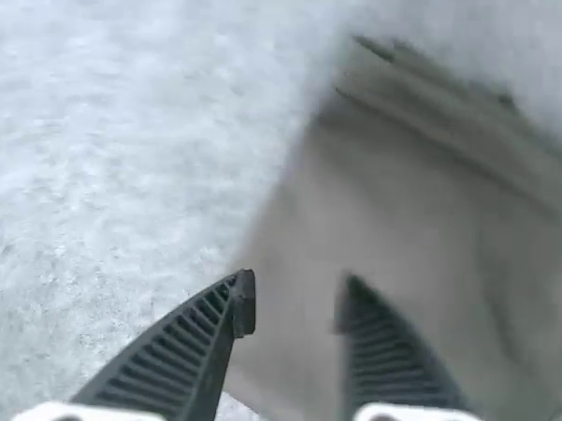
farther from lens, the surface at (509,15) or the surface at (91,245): The surface at (91,245)
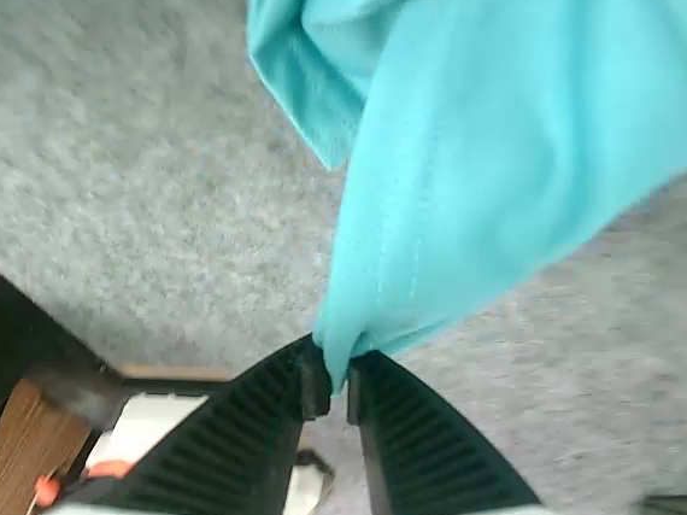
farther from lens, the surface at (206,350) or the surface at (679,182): The surface at (206,350)
